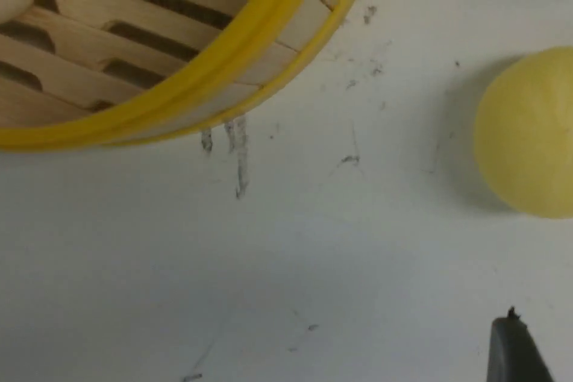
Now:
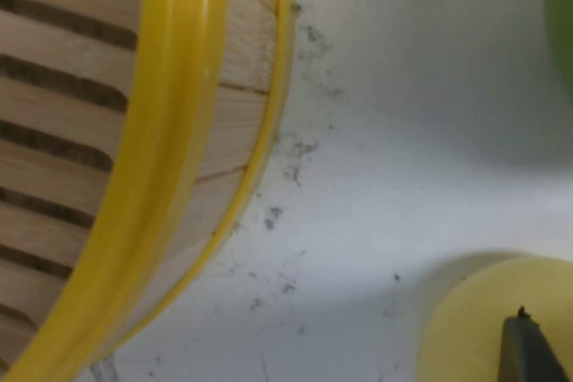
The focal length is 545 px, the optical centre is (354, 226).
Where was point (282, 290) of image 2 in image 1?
[371, 73]
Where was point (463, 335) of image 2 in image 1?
[504, 82]
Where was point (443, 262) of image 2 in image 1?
[493, 51]
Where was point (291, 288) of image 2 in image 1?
[378, 71]
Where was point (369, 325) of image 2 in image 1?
[433, 101]
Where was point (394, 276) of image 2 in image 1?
[455, 62]
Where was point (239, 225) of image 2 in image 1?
[345, 20]
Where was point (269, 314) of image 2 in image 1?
[360, 91]
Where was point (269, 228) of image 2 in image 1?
[366, 22]
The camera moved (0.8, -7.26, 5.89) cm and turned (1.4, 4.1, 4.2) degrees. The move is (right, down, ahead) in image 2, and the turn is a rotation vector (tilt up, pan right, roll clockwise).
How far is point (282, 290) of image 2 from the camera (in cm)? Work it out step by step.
In image 1: (371, 73)
Lens distortion: small
With the camera's turn undone = (371, 73) rotated by (-1.4, -4.1, -4.2) degrees = (321, 88)
Disparity in y = 88 - 290 = -202 px
Pixels from centre = 88 - 226 = -138 px
Depth = (focal length * move down - pixels from centre * move ahead) / disparity = (545 * (-7.26) - (-138) * 5.89) / (-202) = (-3956.7 - (-812.82)) / (-202) = -3143.88 / (-202) = 15.6 cm
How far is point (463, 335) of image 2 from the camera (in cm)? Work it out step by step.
In image 1: (504, 82)
Lens distortion: small
With the camera's turn undone = (504, 82) rotated by (-1.4, -4.1, -4.2) degrees = (452, 89)
Disparity in y = 89 - 335 = -246 px
Pixels from centre = 89 - 226 = -137 px
Depth = (focal length * move down - pixels from centre * move ahead) / disparity = (545 * (-7.26) - (-137) * 5.89) / (-246) = (-3956.7 - (-806.93)) / (-246) = -3149.77 / (-246) = 12.8 cm
